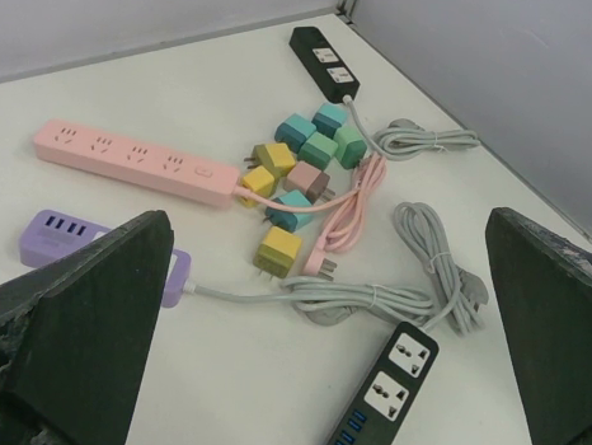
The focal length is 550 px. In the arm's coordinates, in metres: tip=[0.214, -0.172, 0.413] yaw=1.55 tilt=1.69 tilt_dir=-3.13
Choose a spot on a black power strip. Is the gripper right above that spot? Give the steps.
Black power strip: at (369, 425)
Spot straight below the gripper: below the image
Offset right in the image ≈ 0.144 m
Offset up in the image ≈ 0.089 m
Image right, in the arm's axes = (cos(yaw), sin(yaw)) = (cos(1.55), sin(1.55)) = (0.021, 1.000)
Image up, in the arm's axes = (-sin(yaw), cos(yaw)) = (-1.000, 0.021)
Move = offset right * image right + offset up * image up = 0.144 * (0.021, 1.000) + 0.089 * (-1.000, 0.021) = (-0.086, 0.146) m
New position = tip + move = (0.214, -0.172) + (-0.086, 0.146) = (0.128, -0.026) m
Length of the move = sqrt((-0.086)^2 + 0.146^2) = 0.169 m
Lined up (within 0.02 m)? 0.169 >= 0.02, so no
